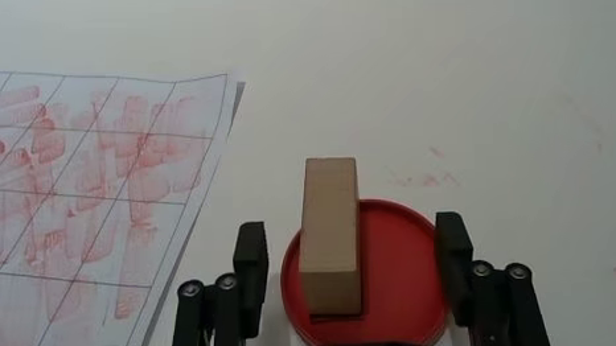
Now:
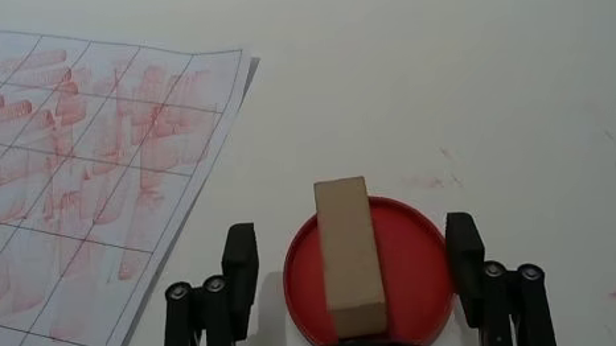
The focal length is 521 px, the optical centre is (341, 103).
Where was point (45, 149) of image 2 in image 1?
[23, 189]
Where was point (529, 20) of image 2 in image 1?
[506, 29]
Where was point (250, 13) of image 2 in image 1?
[230, 39]
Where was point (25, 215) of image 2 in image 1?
[5, 260]
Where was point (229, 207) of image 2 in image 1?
[228, 233]
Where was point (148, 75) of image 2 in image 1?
[129, 106]
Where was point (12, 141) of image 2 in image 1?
out of view
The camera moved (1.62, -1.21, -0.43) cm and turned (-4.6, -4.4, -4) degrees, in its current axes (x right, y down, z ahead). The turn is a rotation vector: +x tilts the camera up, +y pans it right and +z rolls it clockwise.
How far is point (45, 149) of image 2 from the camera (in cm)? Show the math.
Same point in image 1: (23, 189)
Lens distortion: small
Without the rotation = (23, 189) rotated by (4.6, 4.4, 4) degrees = (74, 124)
Shift in x = 74 - 45 = 29 px
Pixels from centre = 74 - 341 = -267 px
Depth = (focal length * move right - pixels from centre * move ahead) / shift = (521 * 1.62 - (-267) * (-0.43)) / 29 = (844.02 - 114.81) / 29 = 729.21 / 29 = 25.1 cm
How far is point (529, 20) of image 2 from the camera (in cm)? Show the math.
Same point in image 1: (506, 29)
Lens distortion: small
Without the rotation = (506, 29) rotated by (4.6, 4.4, 4) degrees = (560, -3)
Shift in x = 560 - 529 = 31 px
Pixels from centre = 560 - 341 = 219 px
Depth = (focal length * move right - pixels from centre * move ahead) / shift = (521 * 1.62 - 219 * (-0.43)) / 31 = (844.02 - (-94.17)) / 31 = 938.19 / 31 = 30.3 cm
